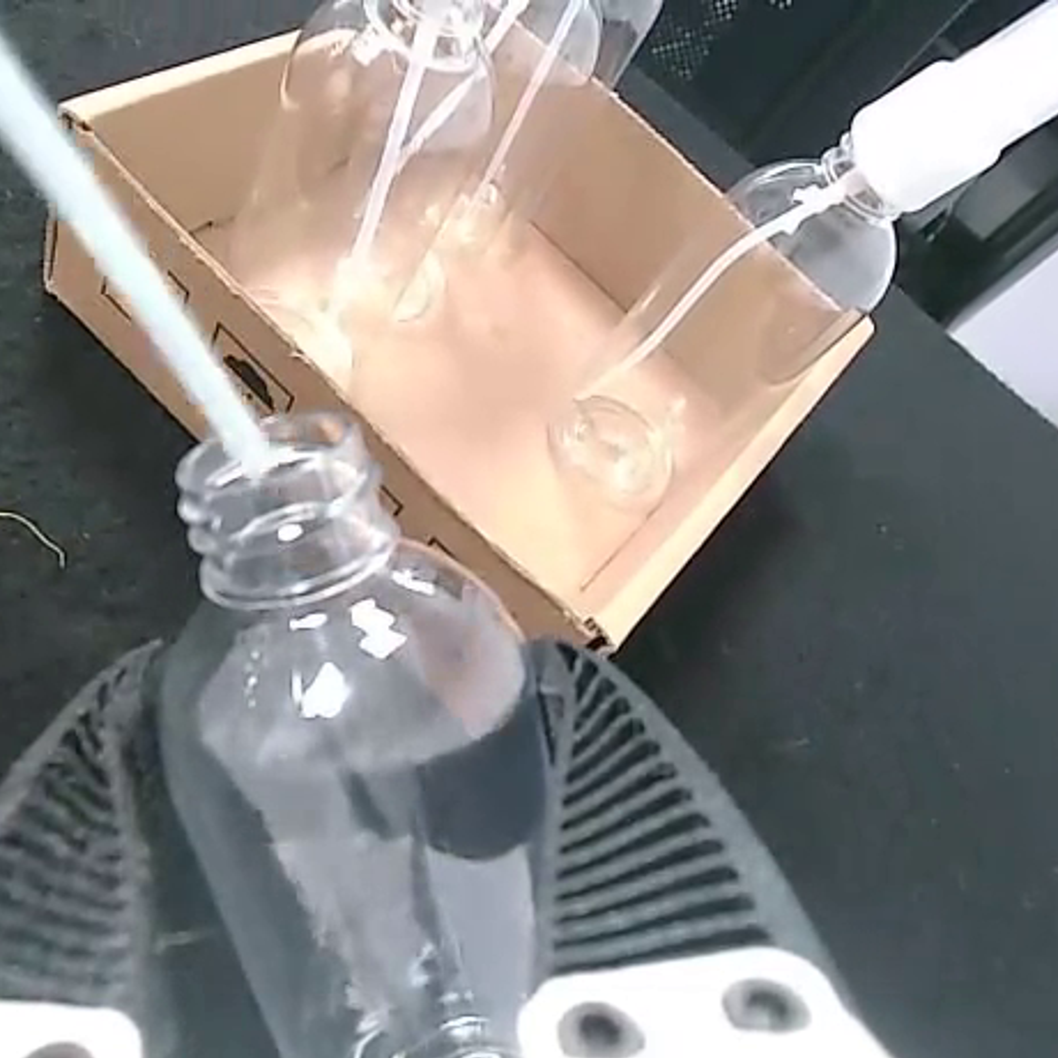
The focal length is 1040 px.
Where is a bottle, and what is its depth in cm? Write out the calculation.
Position in the image: (826, 212)
Edges: (772, 166), (884, 294)
Apparent span = √((884 − 772)² + (294 − 166)²) = 170 px
Real span ≈ 3.7 cm
Distance = focal length × real span ÷ apparent span = 1040 × 3.7 ÷ 170 = 22.6 cm
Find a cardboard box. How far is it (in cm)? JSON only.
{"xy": [454, 401], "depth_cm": 28.0}
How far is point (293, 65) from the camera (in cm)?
20.7
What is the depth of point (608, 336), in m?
0.317
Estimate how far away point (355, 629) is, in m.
0.121
